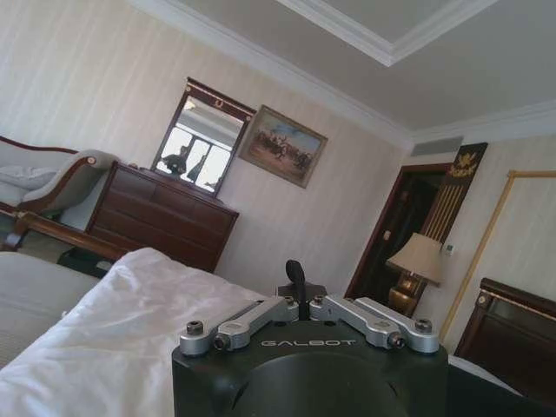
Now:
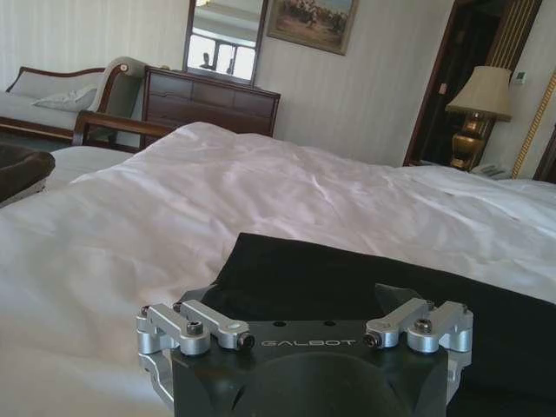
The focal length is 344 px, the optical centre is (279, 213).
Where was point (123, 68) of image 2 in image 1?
[91, 160]
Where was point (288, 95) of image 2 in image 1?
[246, 213]
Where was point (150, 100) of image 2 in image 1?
[109, 192]
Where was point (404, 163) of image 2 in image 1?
[345, 296]
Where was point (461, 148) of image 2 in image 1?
[396, 302]
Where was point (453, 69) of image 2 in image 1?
[397, 221]
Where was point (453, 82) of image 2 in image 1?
[395, 231]
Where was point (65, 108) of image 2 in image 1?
[15, 182]
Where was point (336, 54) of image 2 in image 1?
[298, 186]
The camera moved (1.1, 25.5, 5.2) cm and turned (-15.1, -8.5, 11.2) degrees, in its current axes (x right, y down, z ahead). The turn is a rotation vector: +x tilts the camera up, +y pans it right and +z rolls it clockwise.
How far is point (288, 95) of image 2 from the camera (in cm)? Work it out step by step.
Match in image 1: (246, 213)
Lens distortion: small
With the camera's turn undone = (246, 213) rotated by (15.1, 8.5, -11.2) degrees = (288, 122)
Parallax in y = 122 - 95 = 27 px
Pixels from centre = 122 - 213 = -91 px
Depth = (focal length · move down - pixels from centre · move ahead) / parallax = (344 · 25.5 - (-91) · 5.2) / 27 = (8772 - (-473.2)) / 27 = 9245.2 / 27 = 342.4 cm
